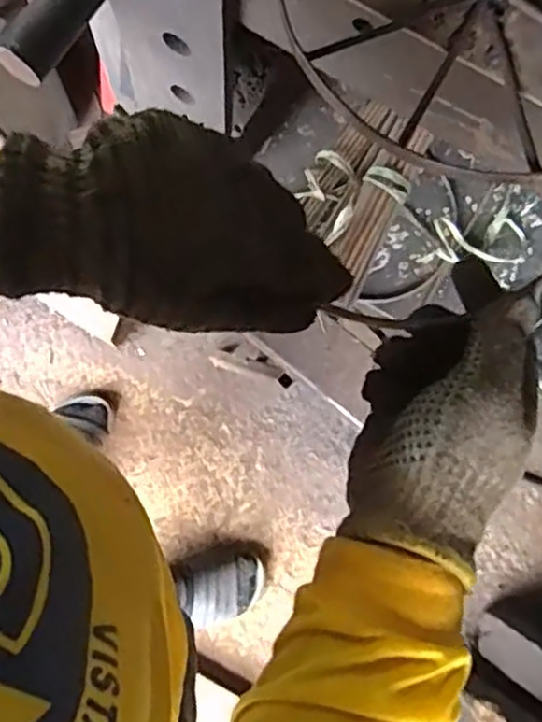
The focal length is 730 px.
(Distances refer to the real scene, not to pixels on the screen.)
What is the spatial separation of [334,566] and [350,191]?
0.697 m

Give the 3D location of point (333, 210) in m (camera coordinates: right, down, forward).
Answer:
(0.082, -0.203, 0.955)

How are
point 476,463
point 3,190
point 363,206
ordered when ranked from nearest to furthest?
point 3,190, point 476,463, point 363,206

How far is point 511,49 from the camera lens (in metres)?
0.399

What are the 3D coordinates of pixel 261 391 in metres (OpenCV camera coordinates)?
(-0.018, 0.050, 1.344)

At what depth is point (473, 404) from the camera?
32.9 centimetres

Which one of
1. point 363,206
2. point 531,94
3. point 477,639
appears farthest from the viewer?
point 477,639

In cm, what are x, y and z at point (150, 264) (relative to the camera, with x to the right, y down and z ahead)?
(-5.3, -4.3, 31.8)

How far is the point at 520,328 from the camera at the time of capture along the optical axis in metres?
0.352

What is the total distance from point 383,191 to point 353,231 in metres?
0.078

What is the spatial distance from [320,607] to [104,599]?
96mm

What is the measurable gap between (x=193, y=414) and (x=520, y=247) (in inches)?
25.18

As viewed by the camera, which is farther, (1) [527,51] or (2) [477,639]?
(2) [477,639]

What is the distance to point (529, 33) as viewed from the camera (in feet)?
1.316

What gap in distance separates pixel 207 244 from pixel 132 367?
1.035m

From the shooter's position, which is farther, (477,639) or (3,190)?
(477,639)

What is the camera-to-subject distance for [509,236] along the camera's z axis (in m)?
0.986

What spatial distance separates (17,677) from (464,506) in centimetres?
19.1

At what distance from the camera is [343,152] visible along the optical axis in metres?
0.990

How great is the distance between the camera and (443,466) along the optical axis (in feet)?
1.074

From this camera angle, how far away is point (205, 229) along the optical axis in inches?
12.58

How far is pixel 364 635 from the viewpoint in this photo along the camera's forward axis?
1.056 feet

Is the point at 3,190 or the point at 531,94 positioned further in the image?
the point at 531,94
